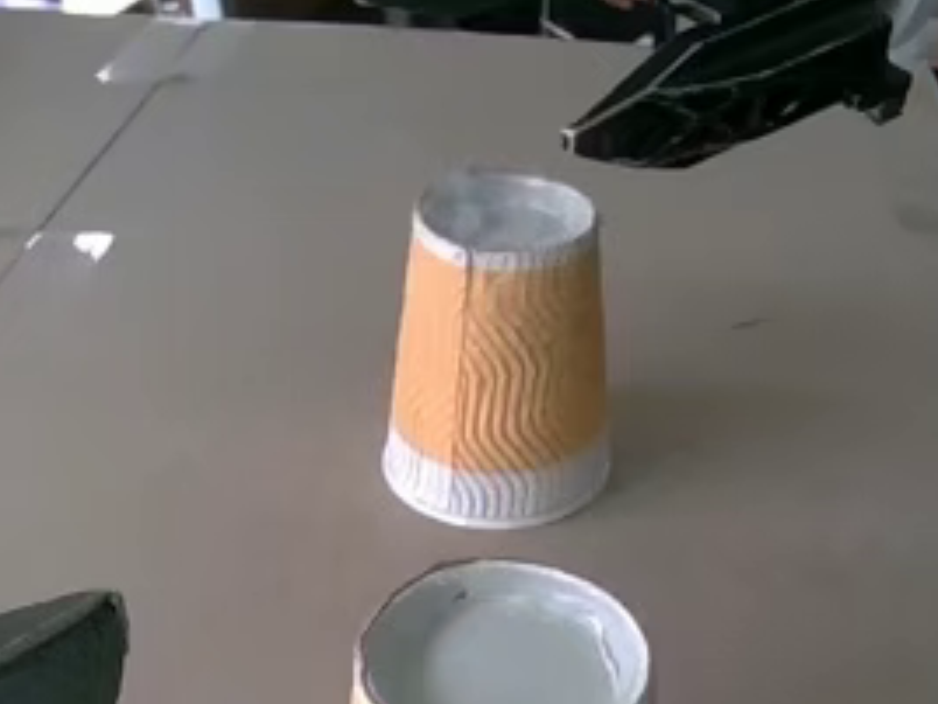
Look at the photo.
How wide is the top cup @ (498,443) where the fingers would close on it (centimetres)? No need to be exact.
I'd say 6 centimetres.

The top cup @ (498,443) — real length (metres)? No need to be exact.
I make the top cup @ (498,443) about 0.10 metres.

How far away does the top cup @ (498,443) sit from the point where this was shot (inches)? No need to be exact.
Maybe 15 inches.

